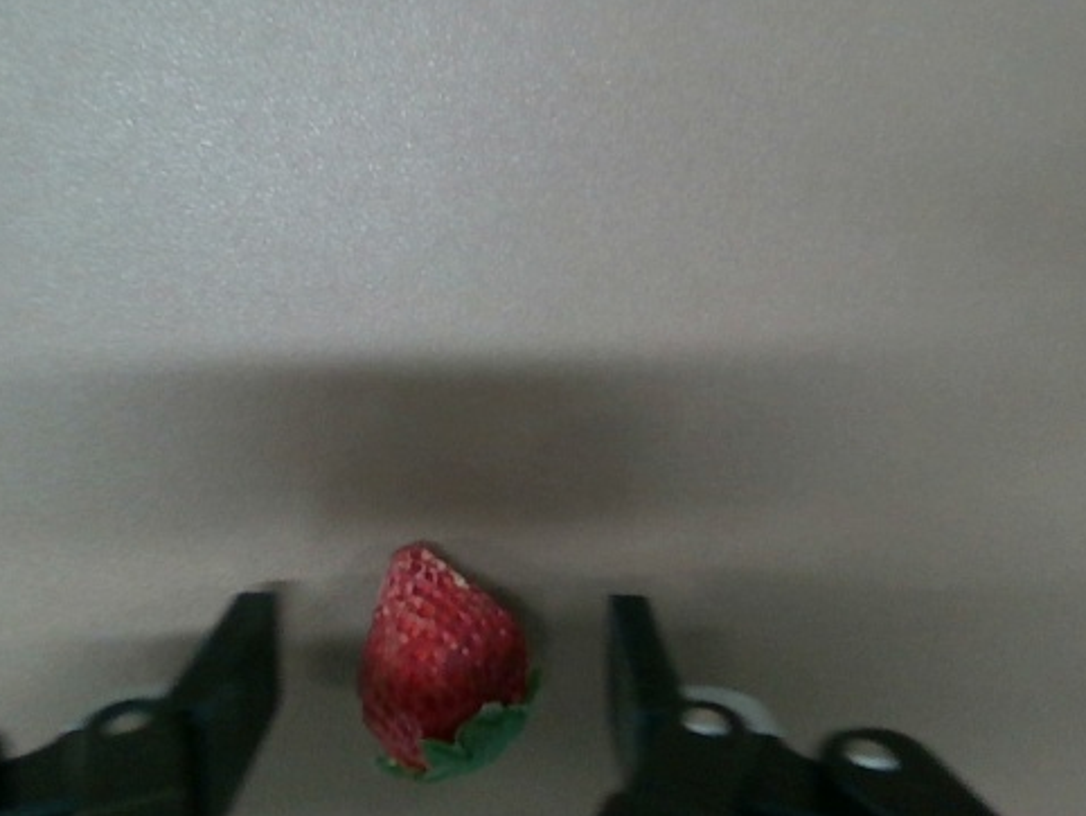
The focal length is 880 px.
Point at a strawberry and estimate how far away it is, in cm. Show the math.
Position in the image: (447, 681)
Opposite edges: (419, 779), (471, 585)
Apparent span = √((471 - 419)² + (779 - 585)²) = 201 px
Actual span ≈ 3.2 cm
Distance = focal length · actual span / apparent span = 880 · 3.2 / 201 = 14.0 cm
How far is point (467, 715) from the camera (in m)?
0.143
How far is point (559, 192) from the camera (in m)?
0.160
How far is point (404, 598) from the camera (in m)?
0.149
